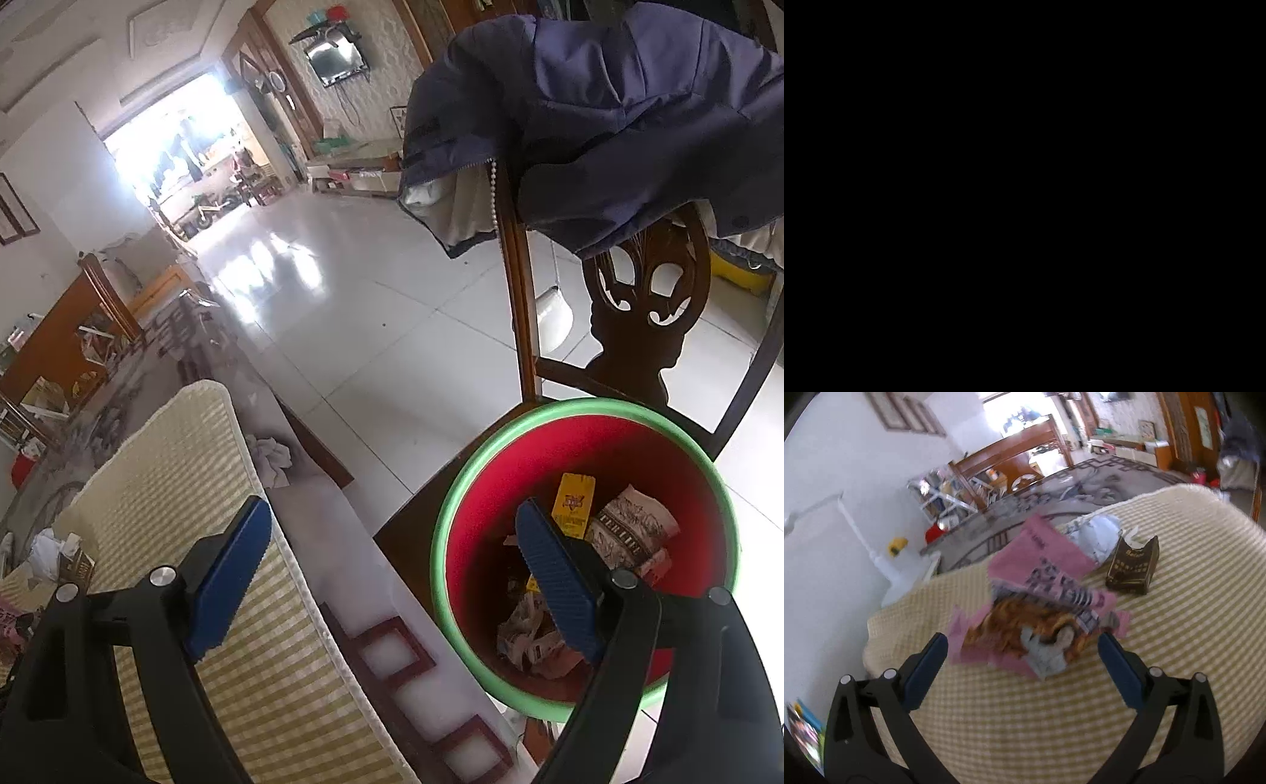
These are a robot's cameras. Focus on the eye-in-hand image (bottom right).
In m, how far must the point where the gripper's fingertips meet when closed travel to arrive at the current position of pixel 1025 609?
0.038

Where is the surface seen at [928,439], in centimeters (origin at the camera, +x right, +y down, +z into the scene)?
(-103.6, -152.6, 136.0)

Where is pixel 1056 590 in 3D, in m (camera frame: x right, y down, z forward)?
(0.017, 0.005, 0.097)

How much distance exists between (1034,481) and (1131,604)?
1.737 ft

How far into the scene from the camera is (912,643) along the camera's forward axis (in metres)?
0.245

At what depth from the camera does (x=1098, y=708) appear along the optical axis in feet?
0.380

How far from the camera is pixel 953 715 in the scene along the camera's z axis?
0.160m

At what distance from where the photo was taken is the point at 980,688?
173 mm

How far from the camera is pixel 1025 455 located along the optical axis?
534 mm

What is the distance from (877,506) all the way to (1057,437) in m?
0.772

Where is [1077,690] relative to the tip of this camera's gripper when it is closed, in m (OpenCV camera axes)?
(0.046, 0.059, 0.004)

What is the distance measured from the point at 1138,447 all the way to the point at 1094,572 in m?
2.764

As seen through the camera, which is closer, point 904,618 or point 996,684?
point 996,684

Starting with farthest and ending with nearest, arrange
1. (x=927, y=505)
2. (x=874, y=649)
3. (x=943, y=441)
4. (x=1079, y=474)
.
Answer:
(x=943, y=441)
(x=927, y=505)
(x=1079, y=474)
(x=874, y=649)

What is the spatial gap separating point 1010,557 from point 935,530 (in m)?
0.932

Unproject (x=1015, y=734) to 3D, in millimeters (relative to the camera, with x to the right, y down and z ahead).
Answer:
(-8, 139, 126)

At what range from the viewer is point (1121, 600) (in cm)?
17.0

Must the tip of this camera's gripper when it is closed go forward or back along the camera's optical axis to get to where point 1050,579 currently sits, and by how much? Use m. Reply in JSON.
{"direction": "back", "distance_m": 0.030}

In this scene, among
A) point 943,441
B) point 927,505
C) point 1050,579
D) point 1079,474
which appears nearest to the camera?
point 1050,579

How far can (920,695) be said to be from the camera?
0.063 m

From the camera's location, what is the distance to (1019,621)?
3.96 inches

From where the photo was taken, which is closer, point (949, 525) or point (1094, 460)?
point (1094, 460)

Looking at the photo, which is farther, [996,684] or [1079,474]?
[1079,474]

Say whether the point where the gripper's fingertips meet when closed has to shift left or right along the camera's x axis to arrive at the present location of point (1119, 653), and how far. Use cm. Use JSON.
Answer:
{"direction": "right", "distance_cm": 4.9}

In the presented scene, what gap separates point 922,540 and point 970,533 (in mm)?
533

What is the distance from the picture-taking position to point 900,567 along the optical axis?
379 millimetres

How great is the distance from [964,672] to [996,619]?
0.141 meters
